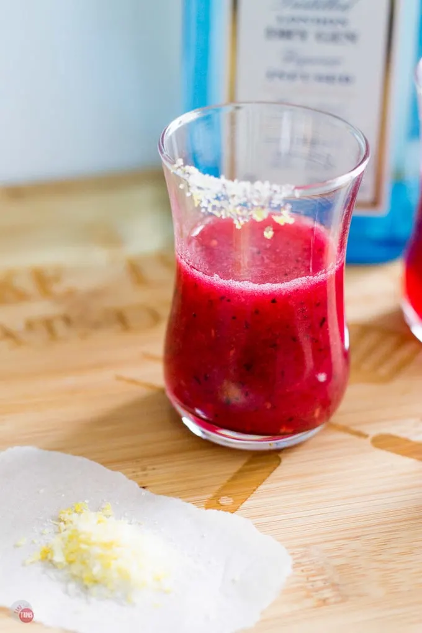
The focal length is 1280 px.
The clear glass near 258,270 has a depth from the camera of 38.4 centimetres.
The camera depth at the glass base near 241,437 is 40.6 centimetres.
Comparing pixel 277,293 with pixel 378,236, the object at greater depth is pixel 378,236.
The camera's distance to the lemon zest shavings comes out to 36.3 centimetres.
In this image, the depth of pixel 105,446 is roughly 41.4 centimetres.
The camera's distance to pixel 184,200 comes out to 38.4 centimetres.
